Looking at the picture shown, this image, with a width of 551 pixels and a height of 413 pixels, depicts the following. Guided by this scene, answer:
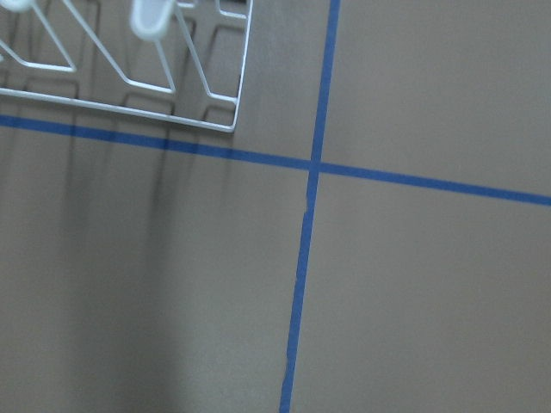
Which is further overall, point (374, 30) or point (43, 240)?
point (374, 30)

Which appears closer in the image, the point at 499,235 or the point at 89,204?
the point at 89,204

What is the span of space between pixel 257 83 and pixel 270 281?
18.9 cm

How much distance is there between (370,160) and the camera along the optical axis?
1.287 ft

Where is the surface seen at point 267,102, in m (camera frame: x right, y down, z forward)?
(-0.009, -0.098, 0.380)

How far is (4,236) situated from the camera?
34.6 centimetres

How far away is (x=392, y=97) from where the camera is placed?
397mm

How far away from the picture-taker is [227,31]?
0.376 metres

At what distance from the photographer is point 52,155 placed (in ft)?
1.158

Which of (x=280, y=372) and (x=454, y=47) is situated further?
(x=454, y=47)

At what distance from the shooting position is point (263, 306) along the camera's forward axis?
37.4 centimetres

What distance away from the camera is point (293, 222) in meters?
0.380

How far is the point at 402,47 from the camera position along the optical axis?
39.9 cm

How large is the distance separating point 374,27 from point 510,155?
0.192 m

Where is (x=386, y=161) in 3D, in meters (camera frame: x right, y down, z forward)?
(0.109, -0.043, 0.395)

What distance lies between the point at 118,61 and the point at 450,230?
0.358 meters

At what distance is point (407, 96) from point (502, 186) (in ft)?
0.446

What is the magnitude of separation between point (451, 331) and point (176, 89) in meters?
0.357

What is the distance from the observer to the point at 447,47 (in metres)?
0.406

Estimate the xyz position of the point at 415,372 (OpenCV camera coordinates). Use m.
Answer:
(0.137, 0.165, 0.392)

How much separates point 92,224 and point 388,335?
0.298 metres
